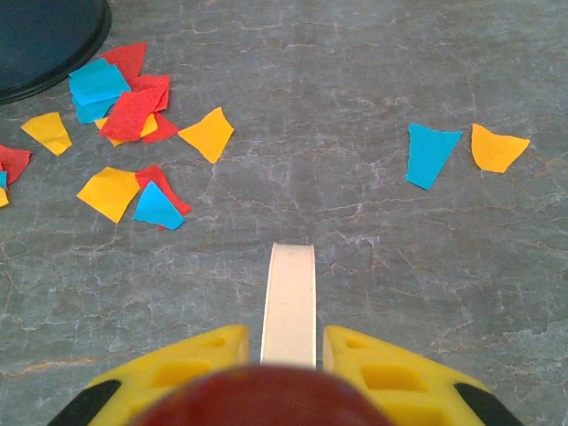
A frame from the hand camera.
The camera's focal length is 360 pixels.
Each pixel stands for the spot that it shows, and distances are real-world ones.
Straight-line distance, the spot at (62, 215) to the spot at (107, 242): 2.2 in.
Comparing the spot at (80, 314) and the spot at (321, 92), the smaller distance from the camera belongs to the spot at (80, 314).
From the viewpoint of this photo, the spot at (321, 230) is 11.7 in away.
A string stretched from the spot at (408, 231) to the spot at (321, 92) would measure 6.7 in.
